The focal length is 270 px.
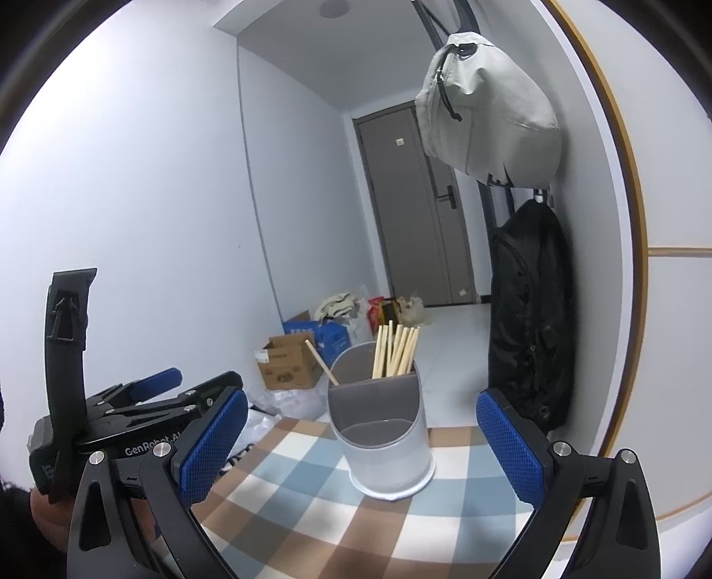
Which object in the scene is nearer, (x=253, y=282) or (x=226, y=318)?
(x=226, y=318)

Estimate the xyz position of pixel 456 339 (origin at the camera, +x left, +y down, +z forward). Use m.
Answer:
(-0.621, 0.198, 1.760)

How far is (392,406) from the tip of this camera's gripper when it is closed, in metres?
0.20

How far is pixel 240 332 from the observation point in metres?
1.25

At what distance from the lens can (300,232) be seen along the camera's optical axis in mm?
1732

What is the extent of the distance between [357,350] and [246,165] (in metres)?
1.46

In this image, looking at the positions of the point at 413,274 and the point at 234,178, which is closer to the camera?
the point at 234,178

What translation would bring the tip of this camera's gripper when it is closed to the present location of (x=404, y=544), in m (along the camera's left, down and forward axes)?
(-0.043, 0.216, 0.083)

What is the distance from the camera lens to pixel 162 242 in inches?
35.07

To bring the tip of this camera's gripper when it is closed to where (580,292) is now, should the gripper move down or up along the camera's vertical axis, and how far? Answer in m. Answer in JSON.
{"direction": "up", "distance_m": 0.062}

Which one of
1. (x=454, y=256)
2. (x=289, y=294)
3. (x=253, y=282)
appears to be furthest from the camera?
(x=454, y=256)

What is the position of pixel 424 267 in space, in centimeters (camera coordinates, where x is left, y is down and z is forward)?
(-58.6, -40.8, 256.5)

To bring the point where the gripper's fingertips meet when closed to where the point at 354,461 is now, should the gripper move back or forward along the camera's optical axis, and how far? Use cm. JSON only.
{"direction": "forward", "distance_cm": 14.7}

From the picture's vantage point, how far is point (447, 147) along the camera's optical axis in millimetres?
351

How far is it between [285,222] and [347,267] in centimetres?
76.4

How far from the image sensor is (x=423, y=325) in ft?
6.99

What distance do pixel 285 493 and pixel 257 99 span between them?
204.5cm

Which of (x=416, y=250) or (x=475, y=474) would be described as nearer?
(x=475, y=474)

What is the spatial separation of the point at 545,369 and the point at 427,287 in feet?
7.53

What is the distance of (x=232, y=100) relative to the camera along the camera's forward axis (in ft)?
3.76

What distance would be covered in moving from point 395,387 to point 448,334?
5.471 ft

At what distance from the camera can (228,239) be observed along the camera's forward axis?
1216mm

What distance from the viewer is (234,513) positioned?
0.891 feet

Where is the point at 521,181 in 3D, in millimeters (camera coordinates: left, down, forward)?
(-242, -198, 337)

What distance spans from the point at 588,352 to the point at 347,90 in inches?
123.81

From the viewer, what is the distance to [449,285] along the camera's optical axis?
250.7 centimetres

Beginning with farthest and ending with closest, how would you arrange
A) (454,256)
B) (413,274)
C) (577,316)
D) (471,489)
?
(413,274) > (454,256) > (577,316) > (471,489)
